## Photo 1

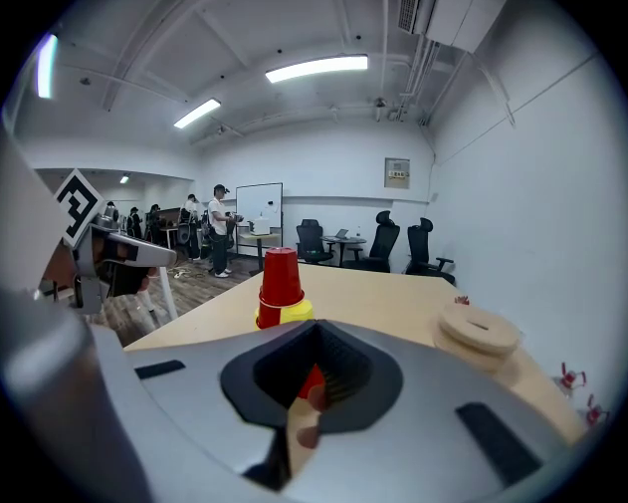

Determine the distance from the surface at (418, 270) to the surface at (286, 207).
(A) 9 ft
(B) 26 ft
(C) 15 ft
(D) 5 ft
A
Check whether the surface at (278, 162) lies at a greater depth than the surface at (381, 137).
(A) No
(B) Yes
B
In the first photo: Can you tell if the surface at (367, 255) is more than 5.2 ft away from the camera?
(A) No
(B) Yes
B
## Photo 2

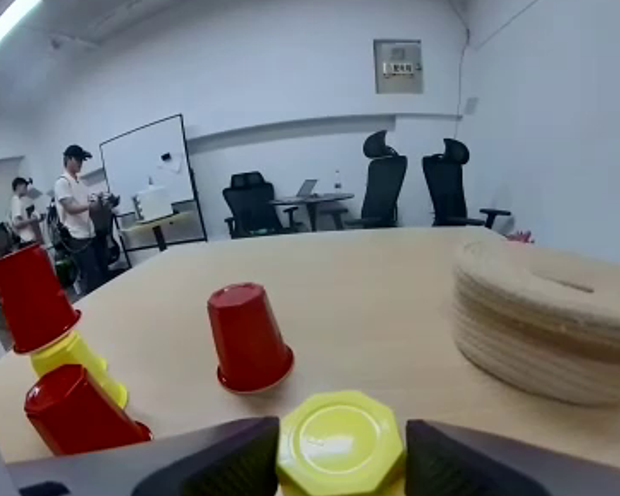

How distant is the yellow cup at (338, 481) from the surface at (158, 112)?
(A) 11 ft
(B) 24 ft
A
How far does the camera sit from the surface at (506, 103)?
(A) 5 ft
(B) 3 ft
A
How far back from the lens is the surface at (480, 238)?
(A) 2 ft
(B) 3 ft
A
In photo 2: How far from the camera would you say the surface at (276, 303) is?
1 ft
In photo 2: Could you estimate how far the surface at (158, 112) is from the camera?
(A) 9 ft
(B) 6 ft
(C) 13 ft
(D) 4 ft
A
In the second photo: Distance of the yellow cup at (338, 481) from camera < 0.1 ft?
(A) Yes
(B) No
B
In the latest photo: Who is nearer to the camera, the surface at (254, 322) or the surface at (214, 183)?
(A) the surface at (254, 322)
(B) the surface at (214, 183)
A
